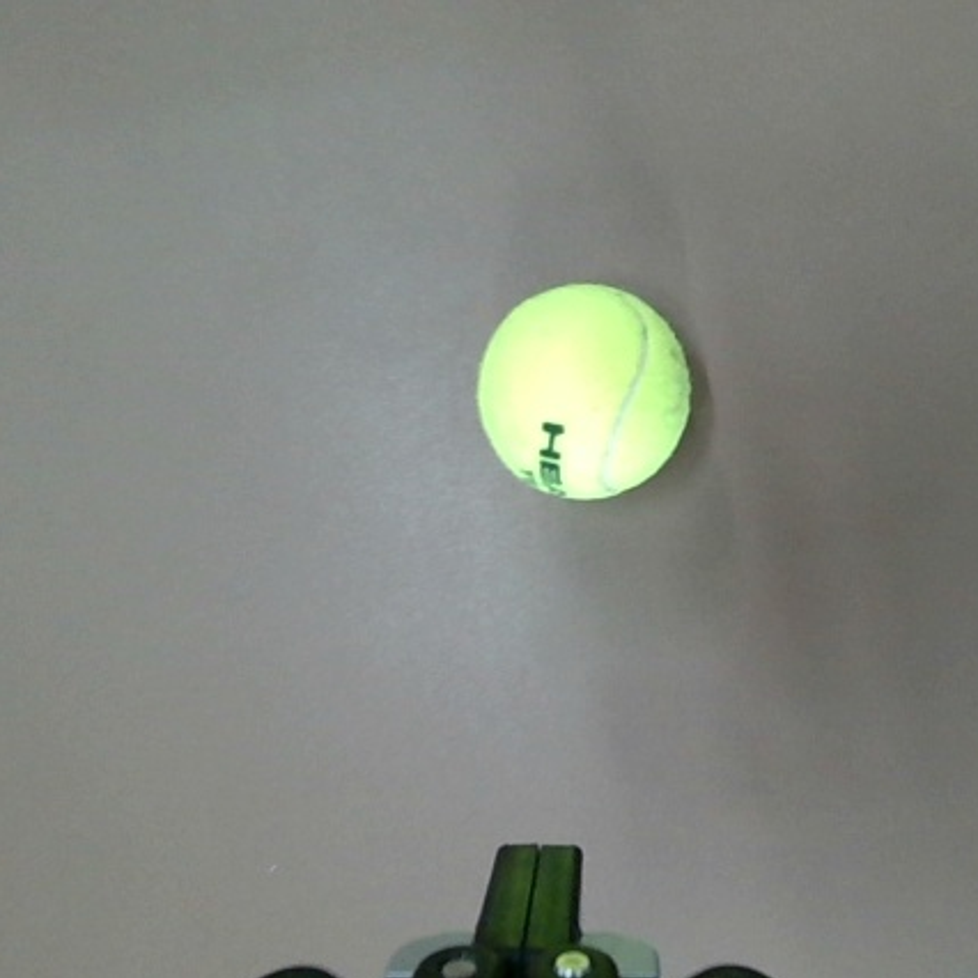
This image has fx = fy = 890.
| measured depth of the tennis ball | 25.2 centimeters. |
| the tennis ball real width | 6.3 centimeters. |
